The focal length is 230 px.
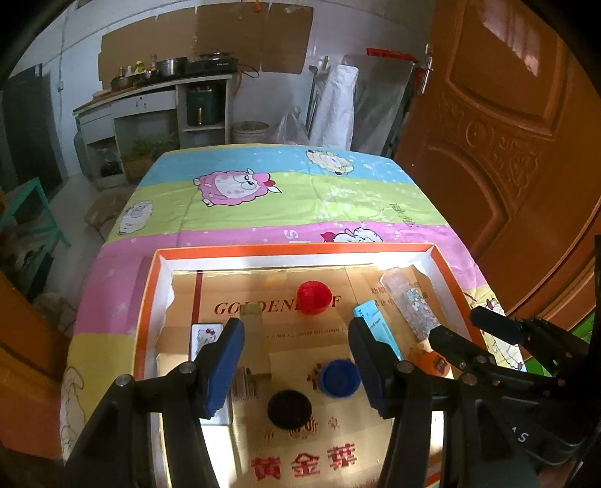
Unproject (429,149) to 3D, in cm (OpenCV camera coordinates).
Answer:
(49.8, -42.8, 69.6)

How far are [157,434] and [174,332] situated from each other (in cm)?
8.9

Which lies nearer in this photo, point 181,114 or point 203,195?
point 203,195

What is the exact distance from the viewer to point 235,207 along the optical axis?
0.287m

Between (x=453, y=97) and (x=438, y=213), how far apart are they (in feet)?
1.833

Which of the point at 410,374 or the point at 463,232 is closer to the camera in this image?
the point at 410,374

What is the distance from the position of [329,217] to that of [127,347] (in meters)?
0.271

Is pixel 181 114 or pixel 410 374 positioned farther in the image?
pixel 181 114

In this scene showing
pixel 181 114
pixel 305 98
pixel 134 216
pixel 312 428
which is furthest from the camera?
pixel 305 98

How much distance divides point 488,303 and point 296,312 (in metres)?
0.271

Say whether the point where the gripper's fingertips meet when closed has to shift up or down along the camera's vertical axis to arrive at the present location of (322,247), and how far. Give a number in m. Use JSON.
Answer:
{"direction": "up", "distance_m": 0.049}

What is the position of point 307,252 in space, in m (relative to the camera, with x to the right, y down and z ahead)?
(0.009, -0.009, 0.217)

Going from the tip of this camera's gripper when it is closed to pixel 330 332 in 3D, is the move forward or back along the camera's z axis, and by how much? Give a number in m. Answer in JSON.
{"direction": "forward", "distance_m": 0.058}

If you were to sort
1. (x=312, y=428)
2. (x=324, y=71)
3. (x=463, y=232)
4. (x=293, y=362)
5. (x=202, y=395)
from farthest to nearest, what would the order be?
1. (x=324, y=71)
2. (x=463, y=232)
3. (x=293, y=362)
4. (x=312, y=428)
5. (x=202, y=395)

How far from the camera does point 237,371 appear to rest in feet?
0.504

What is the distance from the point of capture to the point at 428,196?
2.417ft

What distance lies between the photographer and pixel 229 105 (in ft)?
3.881

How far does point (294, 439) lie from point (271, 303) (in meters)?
0.117

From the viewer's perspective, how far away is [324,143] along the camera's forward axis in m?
1.233

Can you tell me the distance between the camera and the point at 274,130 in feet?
5.224

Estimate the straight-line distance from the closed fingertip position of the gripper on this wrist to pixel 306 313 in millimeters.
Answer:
68

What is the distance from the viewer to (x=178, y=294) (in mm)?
193

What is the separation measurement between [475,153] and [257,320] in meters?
0.736

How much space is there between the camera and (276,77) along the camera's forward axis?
1.363 m

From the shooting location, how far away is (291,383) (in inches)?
6.12

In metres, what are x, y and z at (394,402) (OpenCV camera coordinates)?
(0.033, 0.048, 0.063)

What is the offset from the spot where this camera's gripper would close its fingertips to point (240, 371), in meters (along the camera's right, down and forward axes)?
(-0.042, 0.046, 0.024)
